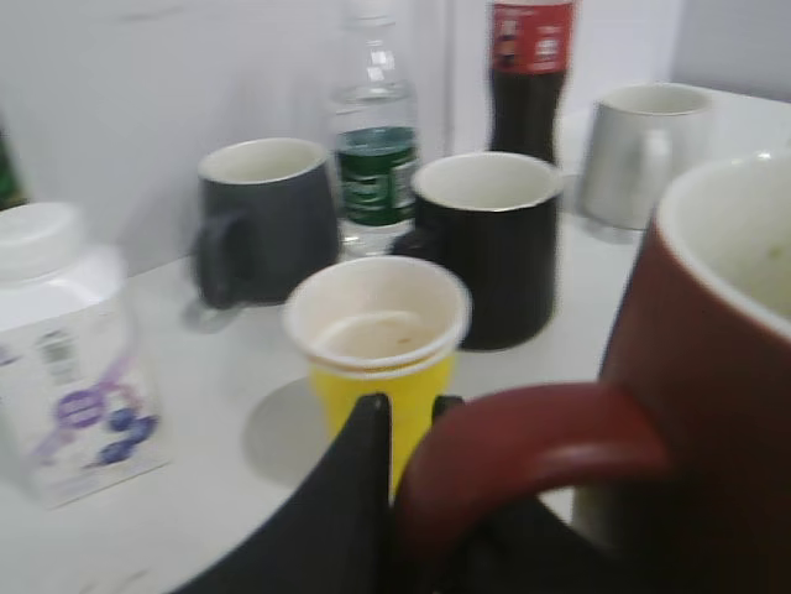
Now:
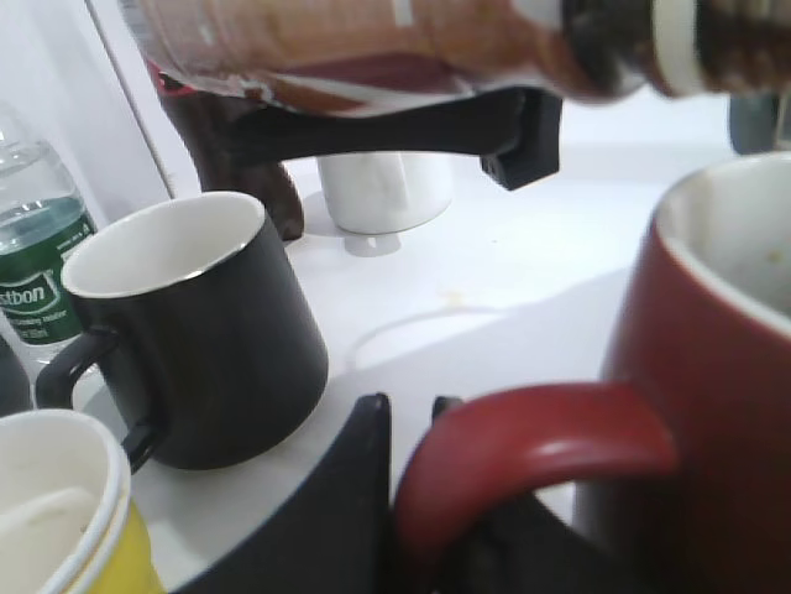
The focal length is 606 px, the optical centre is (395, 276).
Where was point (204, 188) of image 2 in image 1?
[493, 146]
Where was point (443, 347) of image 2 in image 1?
hidden
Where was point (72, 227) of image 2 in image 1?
[407, 150]
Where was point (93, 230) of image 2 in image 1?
[417, 157]
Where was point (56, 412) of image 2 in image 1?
[421, 264]
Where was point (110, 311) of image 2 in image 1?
[442, 216]
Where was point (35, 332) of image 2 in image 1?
[358, 214]
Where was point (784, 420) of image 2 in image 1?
on the gripper
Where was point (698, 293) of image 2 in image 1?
on the gripper
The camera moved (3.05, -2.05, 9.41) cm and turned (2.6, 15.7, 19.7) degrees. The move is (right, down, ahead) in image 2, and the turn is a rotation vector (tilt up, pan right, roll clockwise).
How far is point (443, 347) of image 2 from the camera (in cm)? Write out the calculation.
Same point in image 1: hidden, so can't triangulate
Depth ≈ 28.5 cm
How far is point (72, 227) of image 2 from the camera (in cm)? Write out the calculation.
Same point in image 1: (407, 150)
Lens distortion: small
Without the rotation = (407, 150) rotated by (-2.6, -15.7, -19.7) degrees = (201, 206)
Shift in x = 201 - 72 = 129 px
Pixels from centre = 201 - 395 = -194 px
Depth = (focal length · move right - pixels from centre · move ahead) / shift = (606 · 3.05 - (-194) · 9.41) / 129 = (1848.3 - (-1825.54)) / 129 = 3673.84 / 129 = 28.5 cm
